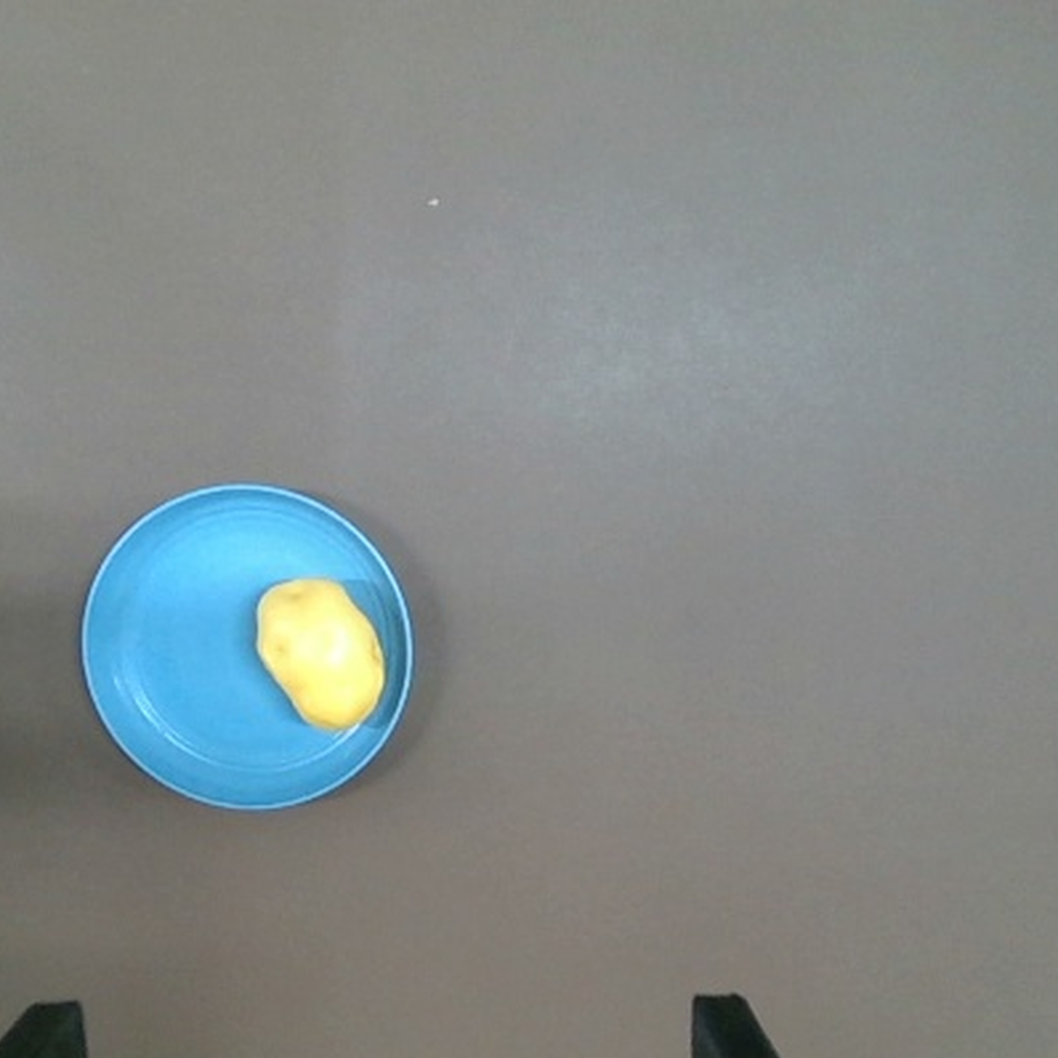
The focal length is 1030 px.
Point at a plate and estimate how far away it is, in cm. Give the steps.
Pixel: (190, 703)
Endpoints: (83, 647), (410, 647)
Span in the image = 410 - 83 = 327 px
True span ~ 19.8 cm
Depth = focal length * true span / span in the image = 1030 * 19.8 / 327 = 62.4 cm
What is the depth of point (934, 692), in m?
0.648
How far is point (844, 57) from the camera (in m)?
0.582
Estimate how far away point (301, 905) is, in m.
0.675
